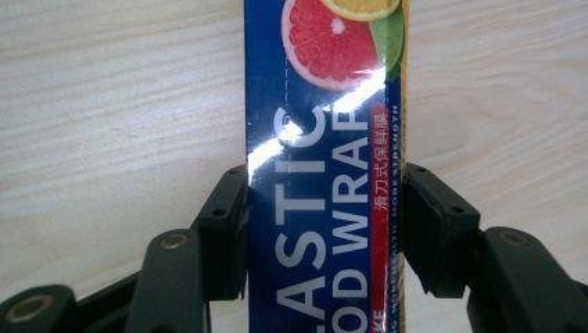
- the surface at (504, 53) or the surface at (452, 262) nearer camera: surface at (452, 262)
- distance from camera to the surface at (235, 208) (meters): 0.076
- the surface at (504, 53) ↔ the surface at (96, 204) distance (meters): 0.209
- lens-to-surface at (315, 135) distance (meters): 0.082
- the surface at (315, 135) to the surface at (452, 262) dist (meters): 0.046
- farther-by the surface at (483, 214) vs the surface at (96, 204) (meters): 0.029
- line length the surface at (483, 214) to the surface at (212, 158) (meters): 0.140
